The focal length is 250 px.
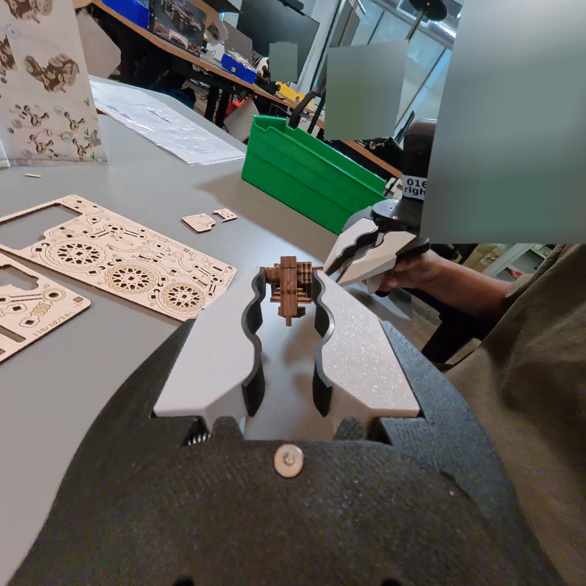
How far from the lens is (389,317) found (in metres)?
0.348

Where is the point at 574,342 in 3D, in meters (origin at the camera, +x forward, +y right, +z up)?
(0.210, 0.240, -0.043)

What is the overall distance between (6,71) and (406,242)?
37.9 centimetres

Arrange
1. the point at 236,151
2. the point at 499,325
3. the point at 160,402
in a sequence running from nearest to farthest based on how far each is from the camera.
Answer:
the point at 160,402
the point at 499,325
the point at 236,151

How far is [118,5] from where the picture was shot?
159.2 centimetres

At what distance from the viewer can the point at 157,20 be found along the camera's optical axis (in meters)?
1.643

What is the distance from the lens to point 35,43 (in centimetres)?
21.5

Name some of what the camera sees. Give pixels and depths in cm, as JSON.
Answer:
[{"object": "small loose wooden panel", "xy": [198, 222], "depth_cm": 29.4}, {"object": "green bin", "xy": [304, 177], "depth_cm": 43.1}, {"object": "grey table", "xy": [95, 364], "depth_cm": 14.5}, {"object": "brown layered wooden model assembly", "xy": [290, 288], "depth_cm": 13.6}, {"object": "upright instruction booklet", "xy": [47, 95], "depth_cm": 23.1}]

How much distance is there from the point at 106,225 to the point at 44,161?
0.345 feet

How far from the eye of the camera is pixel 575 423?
0.187 m

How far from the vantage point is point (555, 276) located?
0.250 metres

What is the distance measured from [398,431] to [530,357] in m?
0.276

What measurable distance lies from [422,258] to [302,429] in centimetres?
24.9

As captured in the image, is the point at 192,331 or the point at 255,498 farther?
the point at 192,331

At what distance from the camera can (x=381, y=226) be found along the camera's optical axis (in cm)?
28.5

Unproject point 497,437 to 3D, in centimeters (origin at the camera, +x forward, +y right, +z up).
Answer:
(20.7, 17.2, -12.2)

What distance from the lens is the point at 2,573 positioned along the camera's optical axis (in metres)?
0.087

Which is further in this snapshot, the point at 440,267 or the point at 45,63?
the point at 440,267
